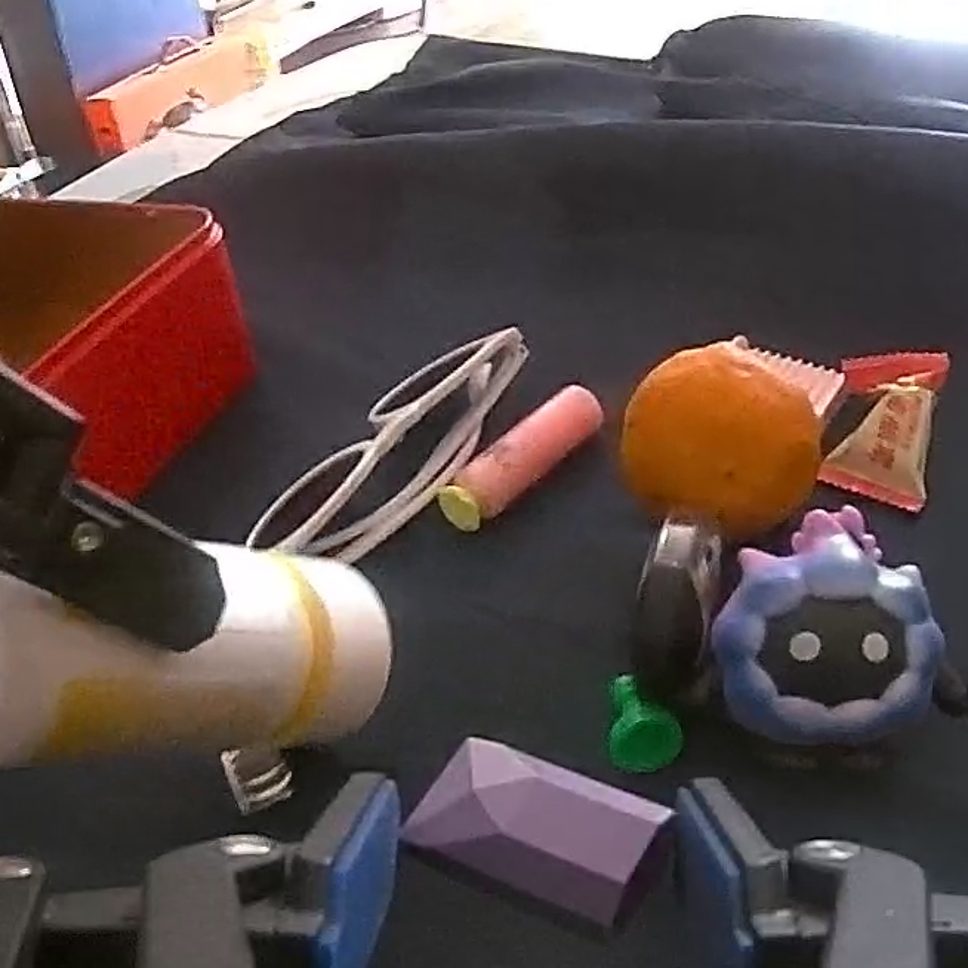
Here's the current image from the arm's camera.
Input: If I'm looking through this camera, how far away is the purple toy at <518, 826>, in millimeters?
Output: Measured from the camera, the purple toy at <518, 826> is 139 mm away.
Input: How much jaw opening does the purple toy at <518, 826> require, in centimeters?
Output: A grasp on the purple toy at <518, 826> requires a jaw opening of about 1.8 cm.
